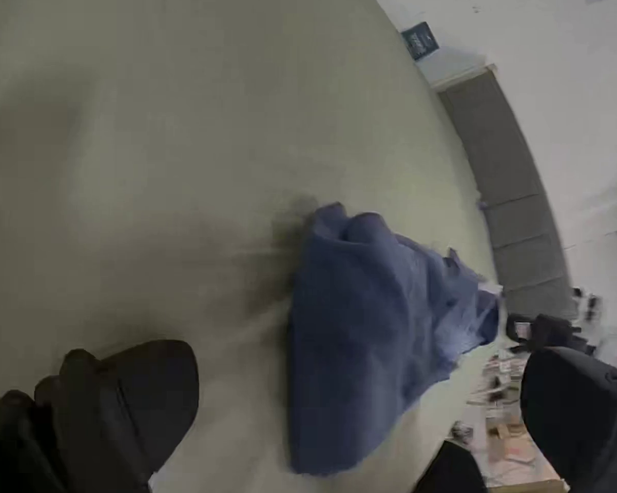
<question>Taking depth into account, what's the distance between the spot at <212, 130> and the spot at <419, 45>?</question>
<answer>Around 125.0 centimeters</answer>
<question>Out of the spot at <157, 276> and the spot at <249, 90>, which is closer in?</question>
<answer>The spot at <157, 276></answer>
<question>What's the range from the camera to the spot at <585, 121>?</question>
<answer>Around 134.0 centimeters</answer>
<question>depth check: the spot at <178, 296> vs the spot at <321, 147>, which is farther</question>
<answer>The spot at <321, 147></answer>
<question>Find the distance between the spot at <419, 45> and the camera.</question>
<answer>Around 95.8 centimeters</answer>
